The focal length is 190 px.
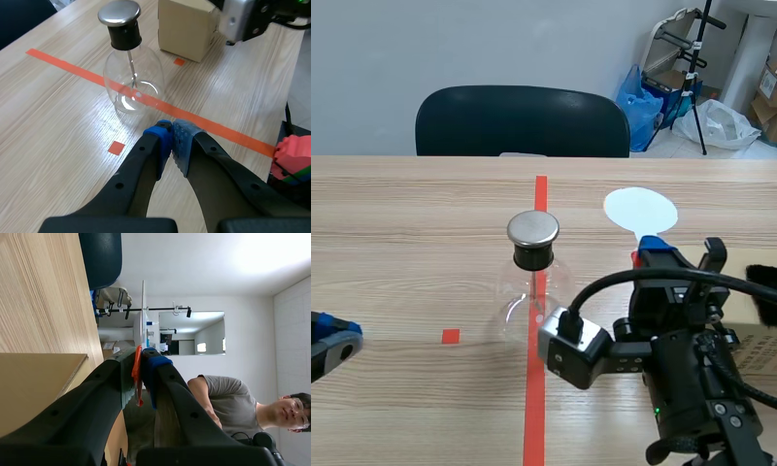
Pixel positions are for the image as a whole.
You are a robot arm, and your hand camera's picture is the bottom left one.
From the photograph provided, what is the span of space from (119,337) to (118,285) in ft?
2.030

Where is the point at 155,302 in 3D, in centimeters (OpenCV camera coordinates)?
(-4.1, -60.6, 249.4)

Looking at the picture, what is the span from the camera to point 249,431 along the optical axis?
1.033 meters

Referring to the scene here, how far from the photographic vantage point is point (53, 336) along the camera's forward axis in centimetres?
30.7

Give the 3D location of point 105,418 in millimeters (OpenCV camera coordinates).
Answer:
(-23, 31, 83)

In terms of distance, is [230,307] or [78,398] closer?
[78,398]

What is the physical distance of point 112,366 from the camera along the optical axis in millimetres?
91

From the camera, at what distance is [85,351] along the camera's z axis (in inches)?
17.63

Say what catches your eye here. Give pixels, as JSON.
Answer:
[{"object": "paddle", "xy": [143, 315]}, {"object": "person", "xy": [228, 398]}]

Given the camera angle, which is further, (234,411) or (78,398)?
(234,411)

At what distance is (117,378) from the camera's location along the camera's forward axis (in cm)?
9.2

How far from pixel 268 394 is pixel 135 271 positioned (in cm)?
218.0

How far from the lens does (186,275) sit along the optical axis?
74.35 inches

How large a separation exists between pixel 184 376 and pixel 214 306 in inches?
39.52

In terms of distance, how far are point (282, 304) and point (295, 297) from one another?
226 millimetres

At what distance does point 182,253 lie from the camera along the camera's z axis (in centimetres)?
150.7

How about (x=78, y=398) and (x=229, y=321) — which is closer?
(x=78, y=398)

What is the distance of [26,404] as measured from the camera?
0.405 feet
